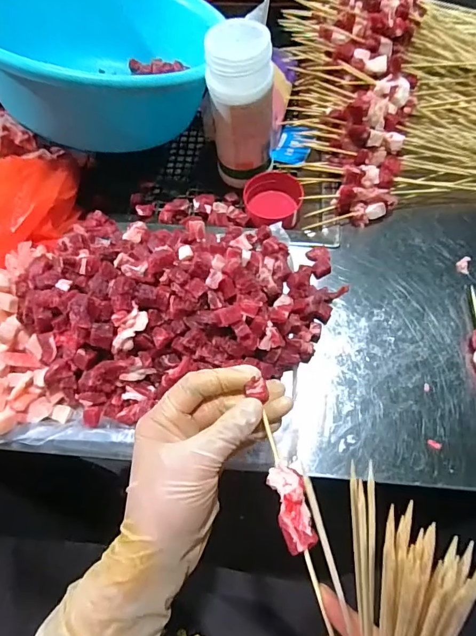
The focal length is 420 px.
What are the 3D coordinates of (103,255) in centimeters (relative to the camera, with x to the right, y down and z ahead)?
(-11.6, -5.4, 35.8)

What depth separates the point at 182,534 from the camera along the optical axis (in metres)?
0.23

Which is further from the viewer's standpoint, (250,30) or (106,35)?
(106,35)

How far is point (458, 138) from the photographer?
0.45 meters

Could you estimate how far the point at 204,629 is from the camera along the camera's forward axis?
1.390ft

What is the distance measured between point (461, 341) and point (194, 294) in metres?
0.26

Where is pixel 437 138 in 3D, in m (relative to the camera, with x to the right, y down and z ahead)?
(0.218, -0.196, 0.452)

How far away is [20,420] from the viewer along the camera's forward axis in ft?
1.18

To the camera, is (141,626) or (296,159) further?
(296,159)

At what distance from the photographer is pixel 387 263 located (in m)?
0.43

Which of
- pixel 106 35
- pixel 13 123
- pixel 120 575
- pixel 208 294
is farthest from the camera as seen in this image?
pixel 106 35

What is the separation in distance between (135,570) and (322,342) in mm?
247

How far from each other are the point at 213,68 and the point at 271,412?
0.31m

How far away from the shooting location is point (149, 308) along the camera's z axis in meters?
0.34

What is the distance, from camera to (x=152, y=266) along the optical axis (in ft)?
1.10

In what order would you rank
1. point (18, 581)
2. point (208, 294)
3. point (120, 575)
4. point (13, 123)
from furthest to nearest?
point (13, 123), point (18, 581), point (208, 294), point (120, 575)

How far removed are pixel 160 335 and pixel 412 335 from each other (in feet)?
0.78

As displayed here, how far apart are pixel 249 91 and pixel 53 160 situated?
21.8cm

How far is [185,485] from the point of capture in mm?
235

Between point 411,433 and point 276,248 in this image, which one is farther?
point 276,248

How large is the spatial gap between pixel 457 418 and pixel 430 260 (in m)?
0.16

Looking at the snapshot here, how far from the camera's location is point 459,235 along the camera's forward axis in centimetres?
44.1

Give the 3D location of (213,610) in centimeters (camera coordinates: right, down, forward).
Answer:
(-2.5, 30.2, 43.1)
